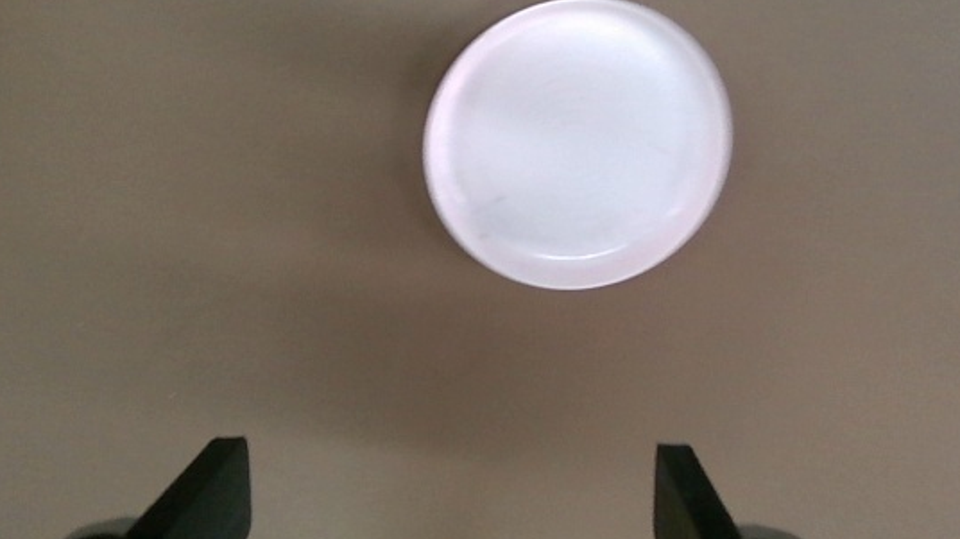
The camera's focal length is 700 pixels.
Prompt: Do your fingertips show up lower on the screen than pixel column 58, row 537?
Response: No.

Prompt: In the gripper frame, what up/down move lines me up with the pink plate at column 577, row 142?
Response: The up/down offset of the pink plate at column 577, row 142 from the tool axis, in gripper coordinates, is 0.068 metres up.

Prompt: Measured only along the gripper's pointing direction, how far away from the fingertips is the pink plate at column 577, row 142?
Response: Counting only the direction the gripper points, the pink plate at column 577, row 142 is ahead of the jaw tips by 0.286 metres.

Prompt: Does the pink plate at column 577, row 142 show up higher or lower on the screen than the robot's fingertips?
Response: The pink plate at column 577, row 142 is higher in the photo.

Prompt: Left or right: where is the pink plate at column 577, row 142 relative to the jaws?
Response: To bring the tool in line with the pink plate at column 577, row 142, nudge it right.

